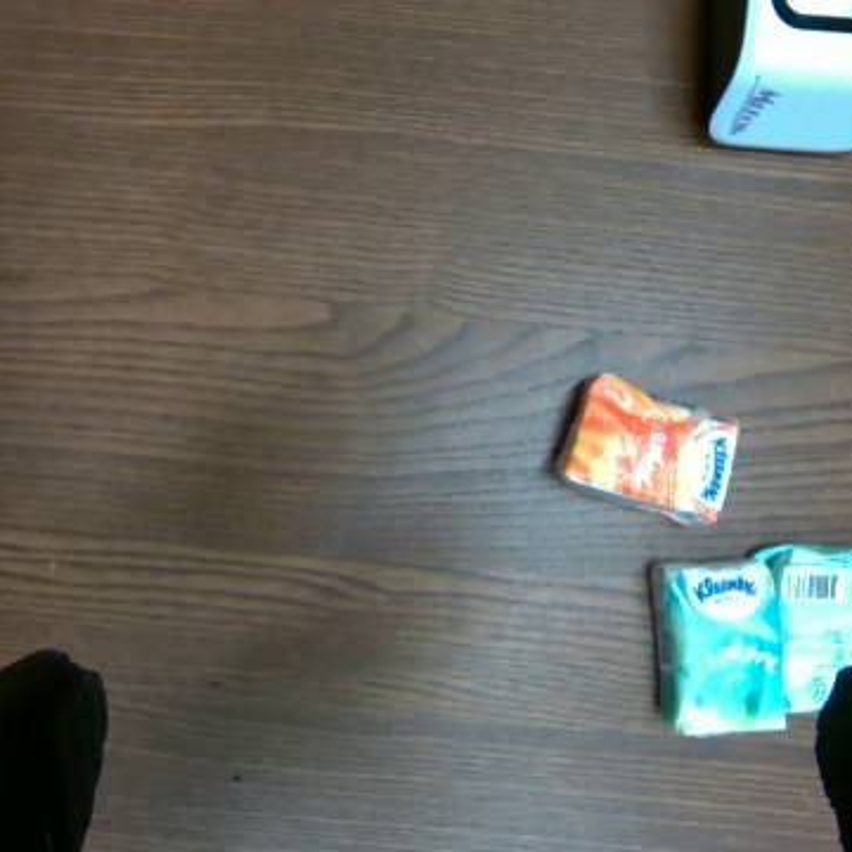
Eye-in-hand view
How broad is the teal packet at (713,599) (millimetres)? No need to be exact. roughly 54 millimetres
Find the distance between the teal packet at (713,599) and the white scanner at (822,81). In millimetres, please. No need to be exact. roughly 237 millimetres
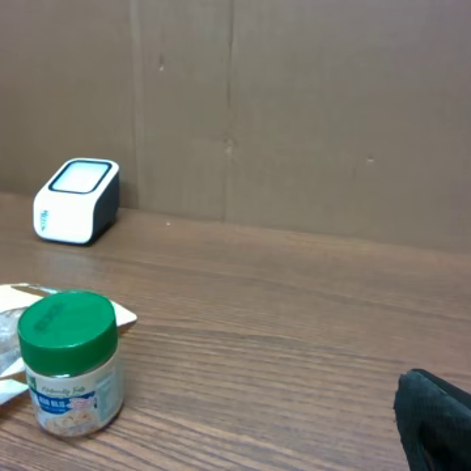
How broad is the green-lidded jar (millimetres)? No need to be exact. roughly 61 millimetres
